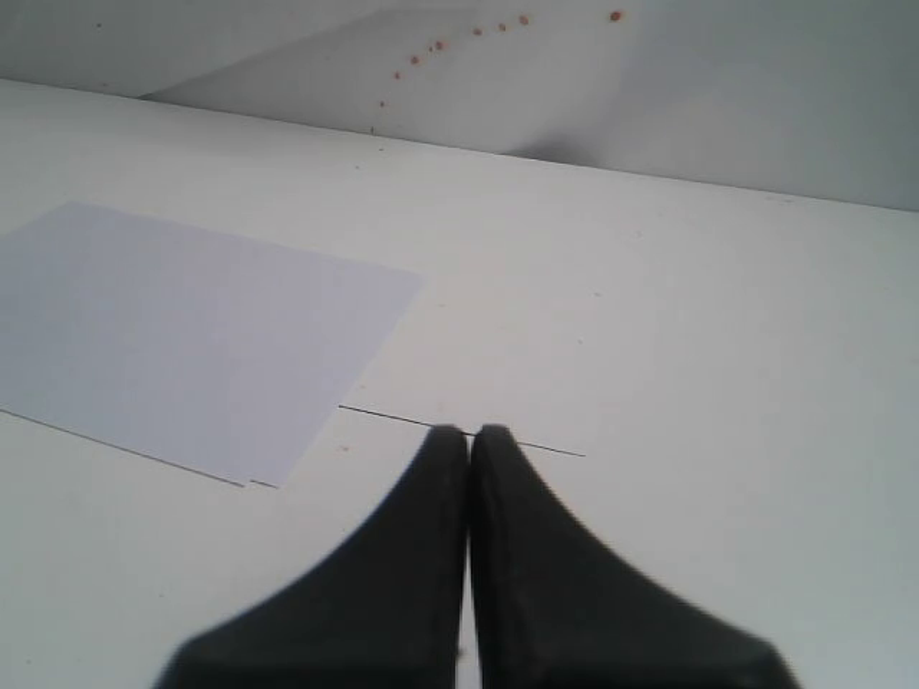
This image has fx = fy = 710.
From the fingertips, the distance to the paper at pixel (188,330) comes to 14.3 inches.
